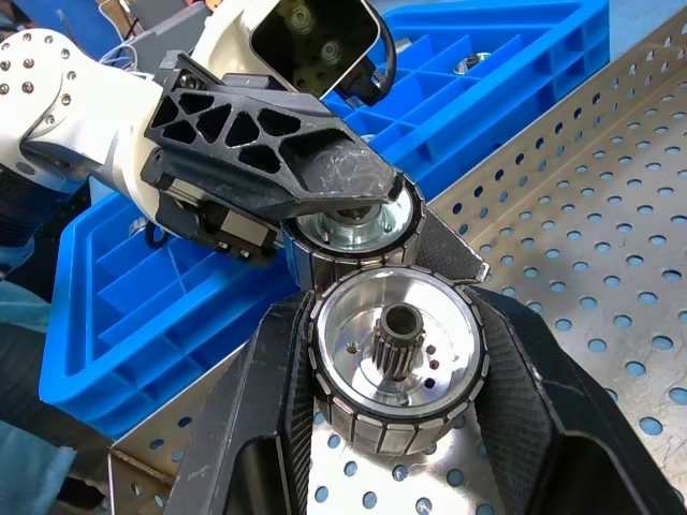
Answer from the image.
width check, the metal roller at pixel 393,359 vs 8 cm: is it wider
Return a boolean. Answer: false
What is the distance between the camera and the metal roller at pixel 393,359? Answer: Close to 7.9 cm.
